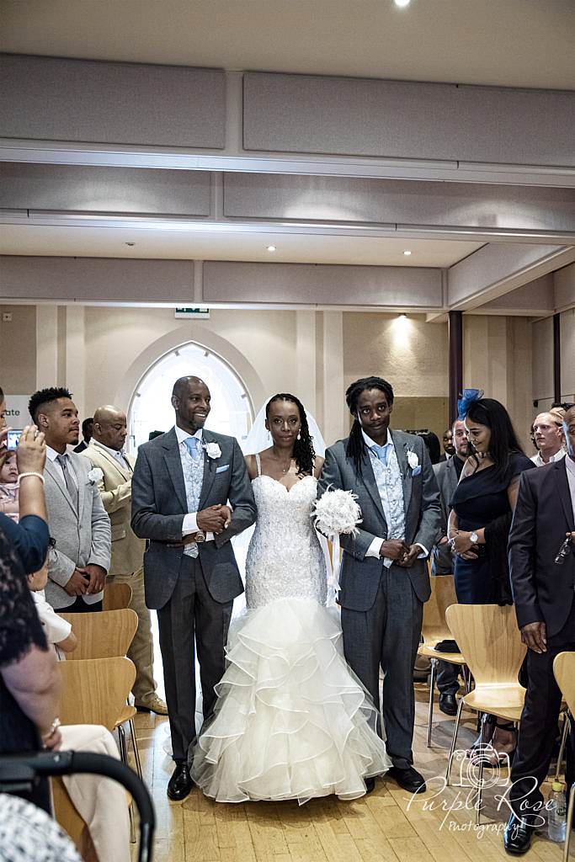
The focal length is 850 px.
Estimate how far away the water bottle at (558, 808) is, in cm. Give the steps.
Edge pixels: (559, 782), (556, 842)
Real span ≈ 25.4 cm
Span in the image = √((559 − 556)² + (842 − 782)²) = 60 px
Distance from the camera = focal length × real span ÷ span in the image = 850 × 25.4 ÷ 60 = 359.8 cm
